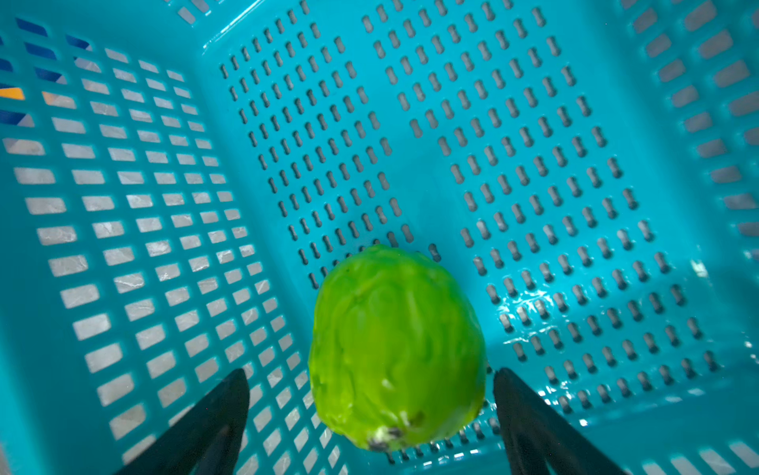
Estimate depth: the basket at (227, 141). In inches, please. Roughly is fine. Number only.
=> 7
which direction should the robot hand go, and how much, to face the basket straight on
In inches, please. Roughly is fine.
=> left 4, up 2
